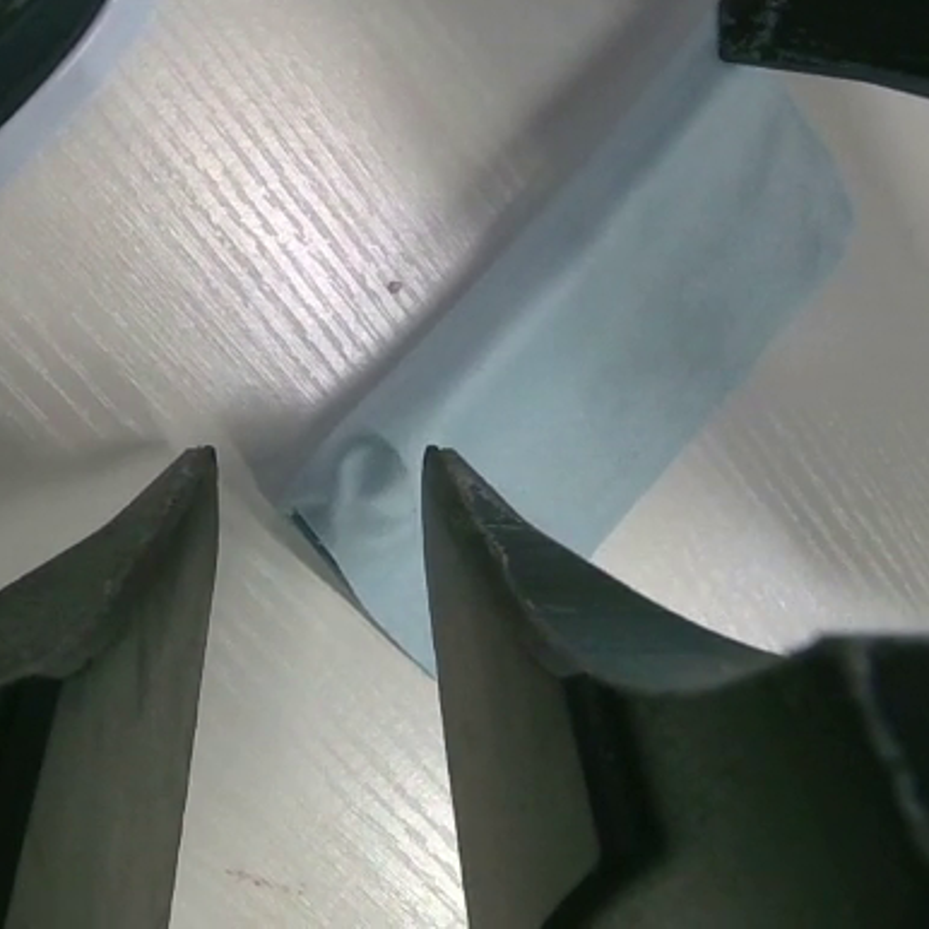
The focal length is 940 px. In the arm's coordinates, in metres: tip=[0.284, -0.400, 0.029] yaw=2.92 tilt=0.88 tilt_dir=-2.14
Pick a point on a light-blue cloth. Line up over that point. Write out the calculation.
Light-blue cloth: at (641, 297)
Where the gripper would land: (286, 454)
Gap right in the image ≈ 0.076 m
Gap up in the image ≈ 0.026 m
Image right, in the arm's axes = (cos(yaw), sin(yaw)) = (cos(2.92), sin(2.92)) = (-0.976, 0.220)
Image up, in the arm's axes = (-sin(yaw), cos(yaw)) = (-0.220, -0.976)
Move = gap right * image right + gap up * image up = 0.076 * (-0.976, 0.220) + 0.026 * (-0.220, -0.976) = (-0.080, -0.009) m
New position = tip + move = (0.284, -0.400) + (-0.080, -0.009) = (0.204, -0.409) m
Length of the move = sqrt((-0.080)^2 + (-0.009)^2) = 0.081 m
Lined up already (within 0.02 m)? 0.081 >= 0.02, so no
